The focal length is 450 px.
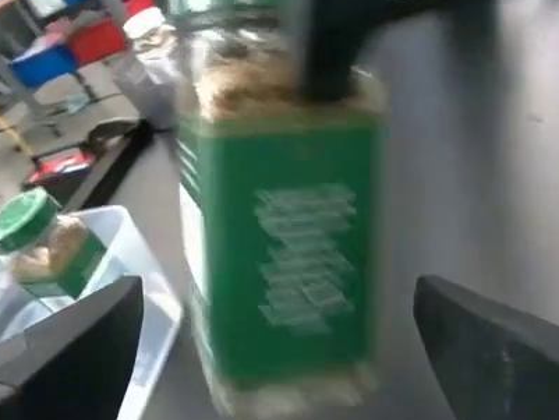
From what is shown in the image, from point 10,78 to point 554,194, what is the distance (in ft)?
12.577

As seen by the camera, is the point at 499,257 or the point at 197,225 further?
the point at 499,257

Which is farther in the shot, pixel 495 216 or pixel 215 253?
pixel 495 216

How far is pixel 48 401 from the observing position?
6.1cm

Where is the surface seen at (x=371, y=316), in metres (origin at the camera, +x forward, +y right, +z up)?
(0.116, 0.023, -0.027)

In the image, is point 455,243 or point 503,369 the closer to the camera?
point 503,369

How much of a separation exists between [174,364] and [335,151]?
217 millimetres

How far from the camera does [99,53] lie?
9.901ft

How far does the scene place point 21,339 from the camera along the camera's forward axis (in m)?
0.067

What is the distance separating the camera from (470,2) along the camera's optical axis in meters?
0.454

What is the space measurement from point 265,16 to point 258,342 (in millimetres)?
72

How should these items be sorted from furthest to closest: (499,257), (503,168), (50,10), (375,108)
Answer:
(50,10) → (503,168) → (499,257) → (375,108)

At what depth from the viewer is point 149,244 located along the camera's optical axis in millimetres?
377

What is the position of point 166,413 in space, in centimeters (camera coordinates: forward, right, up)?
(24.8, -6.4, -11.5)

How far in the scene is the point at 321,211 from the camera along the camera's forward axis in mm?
103

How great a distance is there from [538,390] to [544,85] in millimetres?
309

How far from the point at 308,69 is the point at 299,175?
0.073ft

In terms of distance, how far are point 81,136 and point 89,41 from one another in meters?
0.681

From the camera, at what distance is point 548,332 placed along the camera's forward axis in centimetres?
7.8

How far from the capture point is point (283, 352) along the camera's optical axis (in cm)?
10.9

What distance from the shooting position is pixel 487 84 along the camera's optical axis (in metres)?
0.351

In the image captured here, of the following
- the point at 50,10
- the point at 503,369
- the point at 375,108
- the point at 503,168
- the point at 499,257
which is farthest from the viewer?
the point at 50,10

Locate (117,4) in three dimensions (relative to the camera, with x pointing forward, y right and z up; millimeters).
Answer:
(2731, -1010, 1277)
